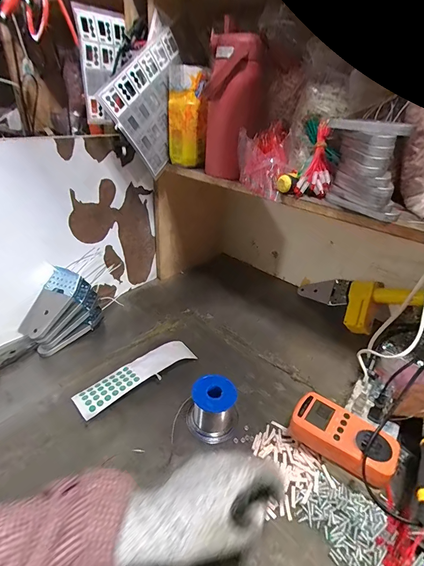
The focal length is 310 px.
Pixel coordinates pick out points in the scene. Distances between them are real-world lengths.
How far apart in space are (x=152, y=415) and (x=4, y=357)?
11.49 inches

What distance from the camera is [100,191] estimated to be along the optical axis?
0.623 meters

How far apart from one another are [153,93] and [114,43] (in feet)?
0.402

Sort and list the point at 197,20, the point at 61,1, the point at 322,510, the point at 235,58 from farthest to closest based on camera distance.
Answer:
the point at 61,1 → the point at 197,20 → the point at 235,58 → the point at 322,510

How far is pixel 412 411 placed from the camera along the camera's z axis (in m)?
0.432

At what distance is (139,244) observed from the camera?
751mm

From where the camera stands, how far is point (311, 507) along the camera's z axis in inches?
15.04

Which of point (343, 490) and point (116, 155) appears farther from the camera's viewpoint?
point (116, 155)

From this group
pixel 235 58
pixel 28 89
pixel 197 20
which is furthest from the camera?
pixel 28 89

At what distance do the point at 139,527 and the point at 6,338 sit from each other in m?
0.480

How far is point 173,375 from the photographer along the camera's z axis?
1.802 ft

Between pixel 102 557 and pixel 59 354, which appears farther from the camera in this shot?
pixel 59 354

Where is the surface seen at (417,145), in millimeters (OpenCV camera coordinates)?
(285, -191, 431)

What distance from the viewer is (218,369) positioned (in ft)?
1.868

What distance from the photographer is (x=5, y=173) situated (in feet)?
1.465

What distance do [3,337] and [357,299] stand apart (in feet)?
2.355

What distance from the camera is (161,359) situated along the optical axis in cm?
54.7

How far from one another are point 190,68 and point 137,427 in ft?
1.939

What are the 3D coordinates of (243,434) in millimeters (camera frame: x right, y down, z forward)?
(48, 225, 463)

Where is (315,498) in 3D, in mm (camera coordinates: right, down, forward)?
(130, 270, 389)

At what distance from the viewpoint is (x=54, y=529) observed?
24.4cm

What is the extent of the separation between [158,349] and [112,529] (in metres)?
0.348

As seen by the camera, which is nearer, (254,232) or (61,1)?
(61,1)
